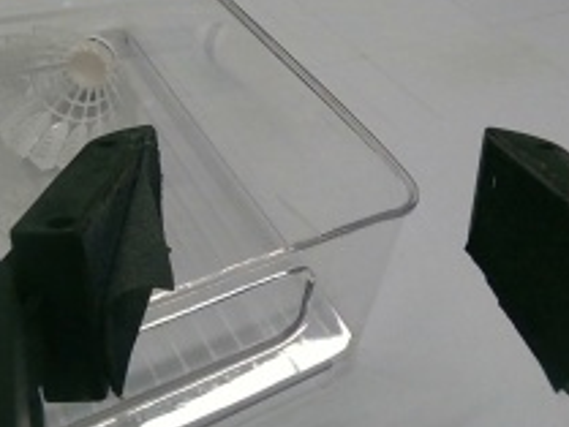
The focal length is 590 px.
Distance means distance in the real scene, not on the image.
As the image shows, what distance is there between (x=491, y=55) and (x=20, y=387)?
39.4 centimetres

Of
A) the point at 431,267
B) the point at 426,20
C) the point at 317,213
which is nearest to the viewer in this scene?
the point at 317,213

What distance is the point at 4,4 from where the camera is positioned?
368 mm

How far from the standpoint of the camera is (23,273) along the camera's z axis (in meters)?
0.08

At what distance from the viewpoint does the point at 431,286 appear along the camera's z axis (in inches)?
9.50

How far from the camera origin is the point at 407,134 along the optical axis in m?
0.32

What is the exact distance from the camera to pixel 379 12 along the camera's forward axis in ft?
1.38

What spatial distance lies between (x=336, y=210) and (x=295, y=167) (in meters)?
0.03

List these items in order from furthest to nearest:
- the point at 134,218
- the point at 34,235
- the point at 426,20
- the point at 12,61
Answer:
the point at 426,20
the point at 12,61
the point at 134,218
the point at 34,235

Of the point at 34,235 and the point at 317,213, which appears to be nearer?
the point at 34,235

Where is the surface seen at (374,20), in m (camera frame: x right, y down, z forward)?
(0.063, -0.135, 0.409)

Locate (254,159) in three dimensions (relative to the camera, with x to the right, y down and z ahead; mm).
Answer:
(-13, -24, 257)

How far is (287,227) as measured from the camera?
0.24 m

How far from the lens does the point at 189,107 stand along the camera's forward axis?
0.31 meters

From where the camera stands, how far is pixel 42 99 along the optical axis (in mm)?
276

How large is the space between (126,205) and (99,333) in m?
0.02

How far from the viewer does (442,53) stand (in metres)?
0.39

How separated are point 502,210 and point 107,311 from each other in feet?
0.21

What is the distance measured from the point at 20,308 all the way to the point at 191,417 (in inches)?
4.98

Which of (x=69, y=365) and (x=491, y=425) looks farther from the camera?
(x=491, y=425)

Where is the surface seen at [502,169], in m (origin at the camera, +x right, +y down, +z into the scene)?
(0.037, -0.007, 0.099)

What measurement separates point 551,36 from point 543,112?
11.2cm

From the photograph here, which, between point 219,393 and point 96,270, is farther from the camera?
point 219,393
